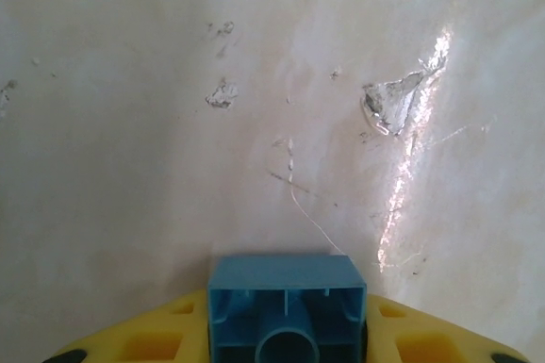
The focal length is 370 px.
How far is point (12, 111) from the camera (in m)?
0.089
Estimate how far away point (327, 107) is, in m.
0.095
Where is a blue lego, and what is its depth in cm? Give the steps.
Position in the image: (288, 311)
Edges: (209, 328), (363, 328)
Size in the image = 363 - 209 = 154 px
Physical size ≈ 3.1 cm
Distance = focal length · physical size / size in the image = 370 · 3.1 / 154 = 7.4 cm
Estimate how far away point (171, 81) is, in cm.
9.1
